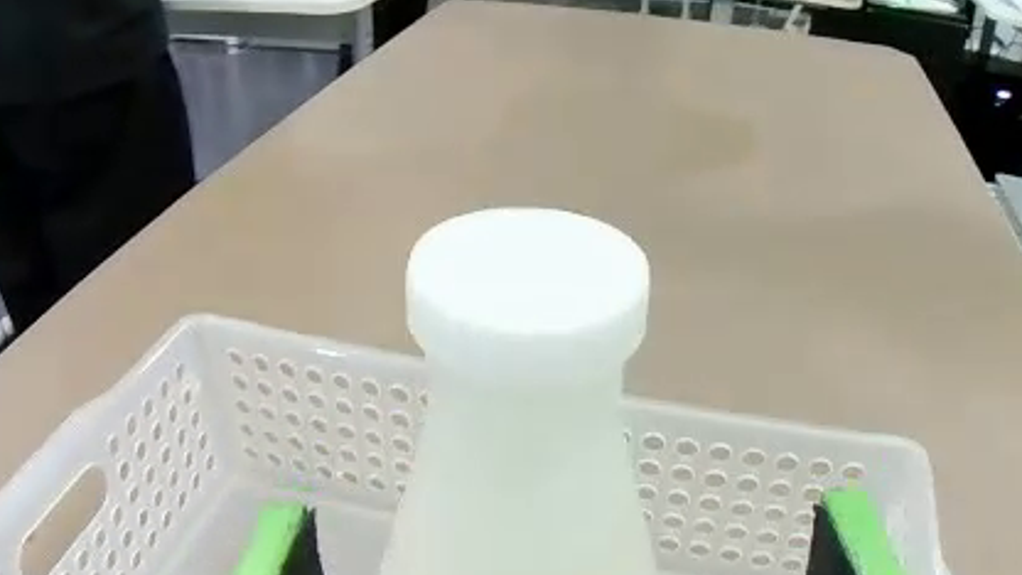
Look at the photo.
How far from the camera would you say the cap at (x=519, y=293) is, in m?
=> The camera is 0.171 metres from the cap at (x=519, y=293).
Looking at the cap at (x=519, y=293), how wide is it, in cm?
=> Looks like 4.7 centimetres.
